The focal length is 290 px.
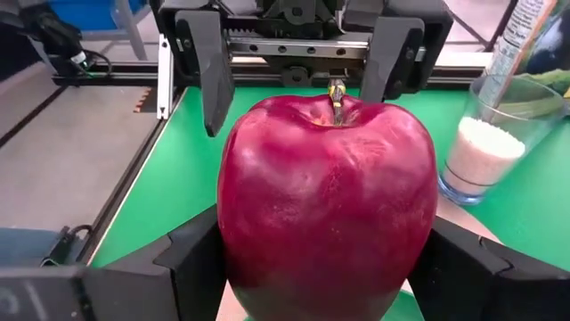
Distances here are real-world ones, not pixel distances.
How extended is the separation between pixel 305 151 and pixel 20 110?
9.037 ft

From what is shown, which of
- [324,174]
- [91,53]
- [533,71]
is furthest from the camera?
[91,53]

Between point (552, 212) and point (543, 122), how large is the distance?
167mm

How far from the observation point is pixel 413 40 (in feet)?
0.544

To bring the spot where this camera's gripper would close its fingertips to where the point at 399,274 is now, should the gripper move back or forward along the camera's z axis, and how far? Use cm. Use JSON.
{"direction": "back", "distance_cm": 3.6}

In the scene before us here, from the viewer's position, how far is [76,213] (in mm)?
1362

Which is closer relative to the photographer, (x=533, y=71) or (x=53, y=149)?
(x=533, y=71)

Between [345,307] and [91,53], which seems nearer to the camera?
[345,307]

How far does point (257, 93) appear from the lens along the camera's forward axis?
22.75 inches

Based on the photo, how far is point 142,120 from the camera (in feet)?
6.217

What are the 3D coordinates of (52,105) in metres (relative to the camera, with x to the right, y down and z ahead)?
(-1.698, -0.415, 2.054)

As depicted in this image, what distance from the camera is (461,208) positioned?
373 millimetres

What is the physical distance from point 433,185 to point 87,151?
2027 mm

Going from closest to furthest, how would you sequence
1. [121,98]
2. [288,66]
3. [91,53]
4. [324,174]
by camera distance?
[324,174] → [288,66] → [91,53] → [121,98]

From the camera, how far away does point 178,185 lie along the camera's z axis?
408mm

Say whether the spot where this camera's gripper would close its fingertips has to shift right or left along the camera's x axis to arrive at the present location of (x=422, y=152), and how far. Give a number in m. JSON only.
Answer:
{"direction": "right", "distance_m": 0.022}

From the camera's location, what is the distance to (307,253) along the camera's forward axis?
67 mm

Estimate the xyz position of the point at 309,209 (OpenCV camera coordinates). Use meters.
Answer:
(0.005, 0.010, 0.064)

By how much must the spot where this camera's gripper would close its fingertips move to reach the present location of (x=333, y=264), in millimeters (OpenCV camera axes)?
(0, 5, -41)

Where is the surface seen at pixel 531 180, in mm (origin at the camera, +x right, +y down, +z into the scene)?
(343, 24, 407)

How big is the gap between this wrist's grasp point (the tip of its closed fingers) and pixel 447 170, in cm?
32.5

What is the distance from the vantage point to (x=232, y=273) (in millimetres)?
84

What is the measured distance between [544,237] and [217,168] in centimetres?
42.7

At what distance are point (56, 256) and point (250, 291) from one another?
0.317m

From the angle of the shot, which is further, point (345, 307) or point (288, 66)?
point (288, 66)

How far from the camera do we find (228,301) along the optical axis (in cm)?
29.5

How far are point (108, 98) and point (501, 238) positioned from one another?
2440 millimetres
